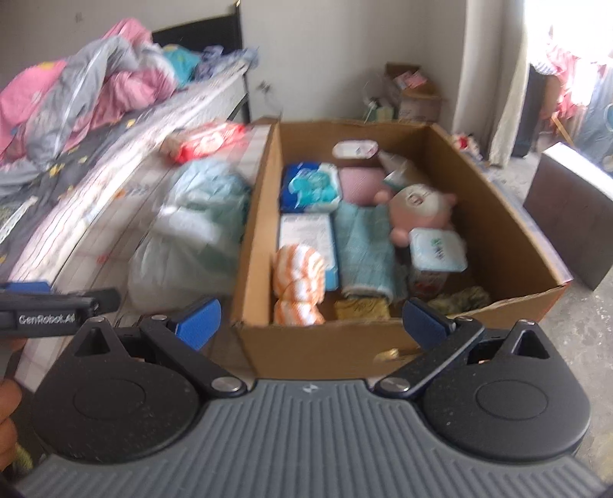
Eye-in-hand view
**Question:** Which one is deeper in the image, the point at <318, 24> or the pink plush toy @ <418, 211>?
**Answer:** The point at <318, 24> is deeper.

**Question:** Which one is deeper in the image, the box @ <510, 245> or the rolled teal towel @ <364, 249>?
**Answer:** The rolled teal towel is deeper.

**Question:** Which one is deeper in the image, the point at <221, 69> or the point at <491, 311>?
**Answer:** The point at <221, 69> is deeper.

